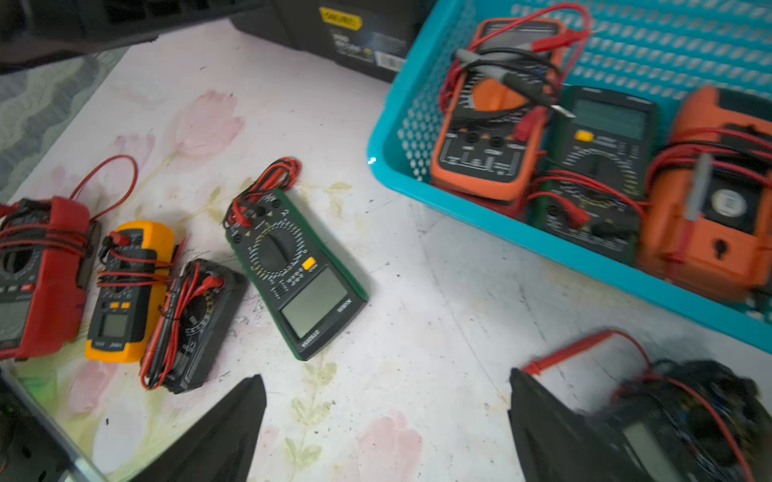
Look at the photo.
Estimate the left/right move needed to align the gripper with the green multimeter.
left: 89 mm

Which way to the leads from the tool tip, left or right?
left

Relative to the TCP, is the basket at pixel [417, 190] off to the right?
yes

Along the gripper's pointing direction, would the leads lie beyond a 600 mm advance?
no

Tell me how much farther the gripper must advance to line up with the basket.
around 126 mm

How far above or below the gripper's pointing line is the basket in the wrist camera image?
up: 29 mm

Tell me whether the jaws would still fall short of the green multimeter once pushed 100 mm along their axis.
yes

